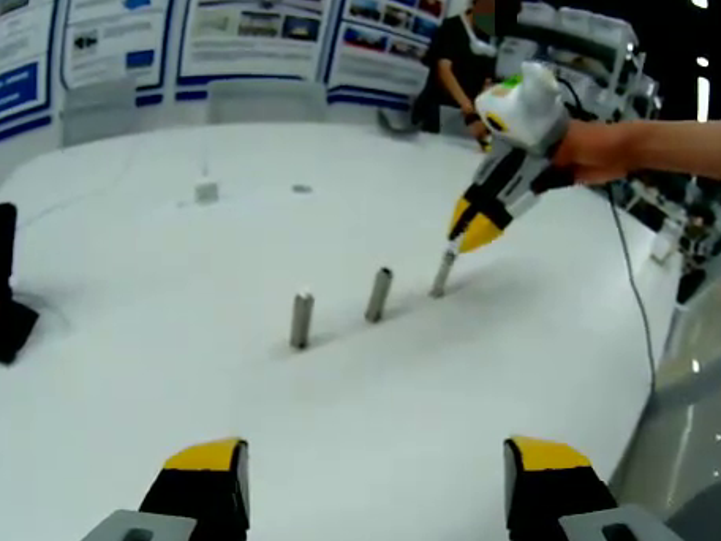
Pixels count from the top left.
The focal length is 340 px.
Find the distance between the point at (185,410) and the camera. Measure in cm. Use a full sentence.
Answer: The camera is separated from the point at (185,410) by 20.8 cm.
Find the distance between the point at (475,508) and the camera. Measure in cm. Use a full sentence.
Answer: The camera is separated from the point at (475,508) by 18.2 cm.
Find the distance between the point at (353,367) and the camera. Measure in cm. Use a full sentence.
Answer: The camera is separated from the point at (353,367) by 27.6 cm.
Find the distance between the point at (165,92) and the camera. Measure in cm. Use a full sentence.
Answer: The camera is separated from the point at (165,92) by 154.4 cm.
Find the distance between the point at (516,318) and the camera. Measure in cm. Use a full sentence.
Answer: The camera is separated from the point at (516,318) by 37.5 cm.
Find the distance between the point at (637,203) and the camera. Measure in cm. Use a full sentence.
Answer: The camera is separated from the point at (637,203) by 383.0 cm.
